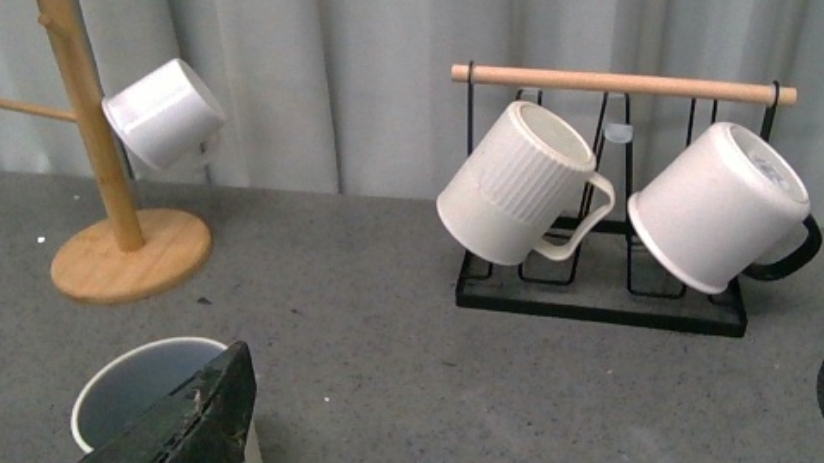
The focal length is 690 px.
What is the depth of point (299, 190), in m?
0.712
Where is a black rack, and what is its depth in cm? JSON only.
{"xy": [612, 283], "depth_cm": 57.3}
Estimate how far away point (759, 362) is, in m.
0.498
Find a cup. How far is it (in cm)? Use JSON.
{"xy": [528, 171], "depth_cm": 46.6}
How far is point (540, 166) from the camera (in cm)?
46.2
